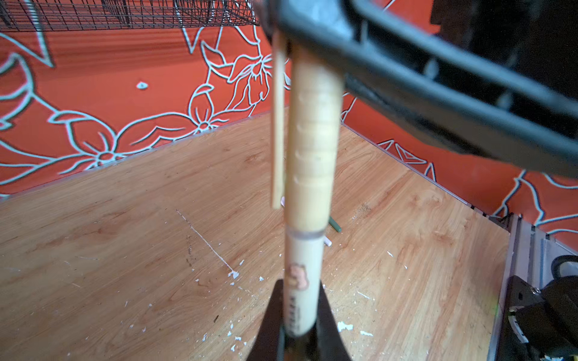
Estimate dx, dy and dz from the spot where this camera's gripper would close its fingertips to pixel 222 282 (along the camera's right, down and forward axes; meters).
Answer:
(-0.114, 0.114, 0.234)

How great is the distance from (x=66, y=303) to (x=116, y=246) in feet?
0.268

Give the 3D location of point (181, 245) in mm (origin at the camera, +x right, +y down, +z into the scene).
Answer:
(-198, 118, 357)

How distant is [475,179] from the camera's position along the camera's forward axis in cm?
57.7

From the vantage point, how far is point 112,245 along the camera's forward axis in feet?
1.117

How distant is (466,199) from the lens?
611 mm

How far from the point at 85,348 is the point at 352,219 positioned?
1.481ft

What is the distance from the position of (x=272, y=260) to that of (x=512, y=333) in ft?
1.347

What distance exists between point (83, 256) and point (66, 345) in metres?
0.115

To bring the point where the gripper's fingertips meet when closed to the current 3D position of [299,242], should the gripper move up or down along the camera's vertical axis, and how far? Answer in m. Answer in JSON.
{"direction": "up", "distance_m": 0.033}

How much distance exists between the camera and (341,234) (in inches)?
16.55

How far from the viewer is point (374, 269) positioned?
1.248 ft

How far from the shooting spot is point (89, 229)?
0.351 m

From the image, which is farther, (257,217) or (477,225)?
(477,225)

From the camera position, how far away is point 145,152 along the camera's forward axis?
498 mm

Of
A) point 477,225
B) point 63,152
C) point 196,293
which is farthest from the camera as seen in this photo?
point 477,225

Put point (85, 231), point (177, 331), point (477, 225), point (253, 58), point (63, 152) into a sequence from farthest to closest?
point (253, 58) > point (477, 225) > point (63, 152) > point (85, 231) > point (177, 331)

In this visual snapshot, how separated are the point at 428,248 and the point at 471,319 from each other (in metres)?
0.119

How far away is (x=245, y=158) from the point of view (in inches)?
20.89

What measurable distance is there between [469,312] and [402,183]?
28.7 cm

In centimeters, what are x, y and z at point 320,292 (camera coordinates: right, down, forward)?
(1.1, 4.6, 8.4)

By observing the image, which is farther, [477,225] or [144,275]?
[477,225]

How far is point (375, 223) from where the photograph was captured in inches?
17.81

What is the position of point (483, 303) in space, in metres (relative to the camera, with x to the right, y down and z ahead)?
(0.342, 0.220, 0.366)

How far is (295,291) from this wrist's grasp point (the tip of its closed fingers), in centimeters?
3.6

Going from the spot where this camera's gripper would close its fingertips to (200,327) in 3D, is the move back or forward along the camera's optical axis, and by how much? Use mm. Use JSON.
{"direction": "forward", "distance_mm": 191}

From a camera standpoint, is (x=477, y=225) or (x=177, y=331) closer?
(x=177, y=331)
